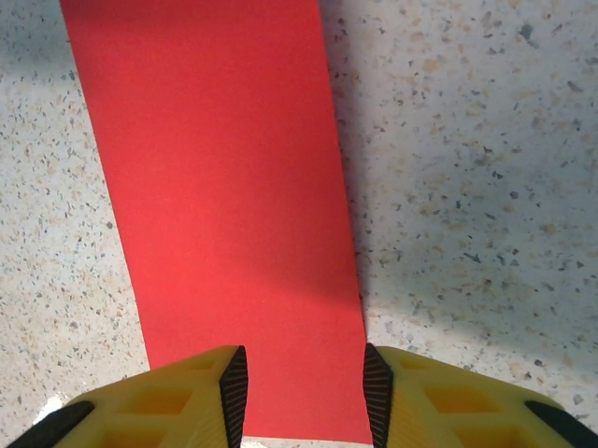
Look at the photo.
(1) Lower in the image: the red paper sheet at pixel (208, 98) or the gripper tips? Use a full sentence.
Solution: The gripper tips are lower in the image.
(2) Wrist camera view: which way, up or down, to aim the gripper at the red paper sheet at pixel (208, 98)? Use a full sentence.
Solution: To be aimed dead at the red paper sheet, I should move in my camera view up.
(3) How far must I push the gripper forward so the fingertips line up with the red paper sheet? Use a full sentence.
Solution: Depth-wise, along the approach, the red paper sheet lies in front of the fingers by 74 mm.
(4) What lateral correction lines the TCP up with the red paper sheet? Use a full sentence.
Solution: To line the gripper up with the red paper sheet, it needs to move 36 mm to the left.
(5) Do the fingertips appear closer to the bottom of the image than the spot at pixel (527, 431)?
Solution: No.
